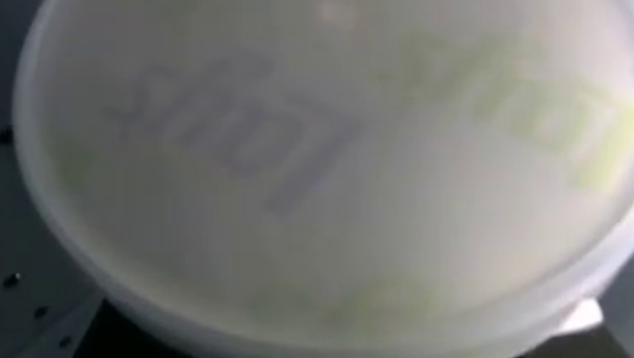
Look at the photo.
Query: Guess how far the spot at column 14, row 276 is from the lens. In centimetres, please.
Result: 19.9 centimetres
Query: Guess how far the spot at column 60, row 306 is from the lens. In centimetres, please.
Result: 22.0 centimetres
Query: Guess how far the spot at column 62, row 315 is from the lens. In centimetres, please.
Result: 22.3 centimetres
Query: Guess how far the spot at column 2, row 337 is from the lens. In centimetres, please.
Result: 20.7 centimetres
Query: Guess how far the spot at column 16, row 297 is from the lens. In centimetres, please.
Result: 20.3 centimetres
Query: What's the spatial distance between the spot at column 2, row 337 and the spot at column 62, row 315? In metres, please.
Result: 0.023 metres
